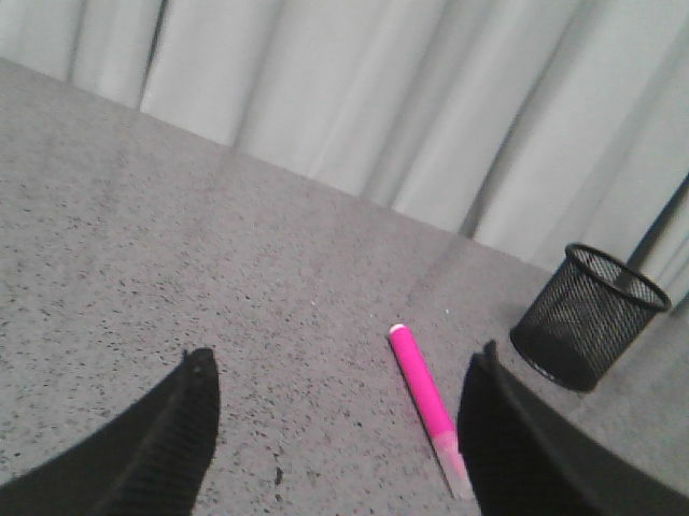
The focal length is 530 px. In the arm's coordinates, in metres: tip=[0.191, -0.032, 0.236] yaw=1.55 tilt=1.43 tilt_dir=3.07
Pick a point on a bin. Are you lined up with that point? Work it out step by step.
Bin: pixel (587, 331)
Spot straight below the gripper: below the image
Offset right in the image ≈ 0.240 m
Offset up in the image ≈ 0.238 m
Image right, in the arm's axes = (cos(yaw), sin(yaw)) = (cos(1.55), sin(1.55)) = (0.021, 1.000)
Image up, in the arm's axes = (-sin(yaw), cos(yaw)) = (-1.000, 0.021)
Move = offset right × image right + offset up × image up = 0.240 × (0.021, 1.000) + 0.238 × (-1.000, 0.021) = (-0.233, 0.245) m
New position = tip + move = (0.191, -0.032) + (-0.233, 0.245) = (-0.042, 0.213) m
Length of the move = √((-0.233)² + 0.245²) = 0.338 m
Lined up (within 0.02 m)? 0.338 ≥ 0.02, so no
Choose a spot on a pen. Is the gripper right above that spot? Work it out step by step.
Pen: pixel (422, 395)
Spot straight below the gripper: below the image
Offset right in the image ≈ 0.105 m
Offset up in the image ≈ 0.158 m
Image right, in the arm's axes = (cos(yaw), sin(yaw)) = (cos(1.55), sin(1.55)) = (0.021, 1.000)
Image up, in the arm's axes = (-sin(yaw), cos(yaw)) = (-1.000, 0.021)
Move = offset right × image right + offset up × image up = 0.105 × (0.021, 1.000) + 0.158 × (-1.000, 0.021) = (-0.156, 0.108) m
New position = tip + move = (0.191, -0.032) + (-0.156, 0.108) = (0.035, 0.076) m
Length of the move = √((-0.156)² + 0.108²) = 0.190 m
Lined up (within 0.02 m)? 0.190 ≥ 0.02, so no
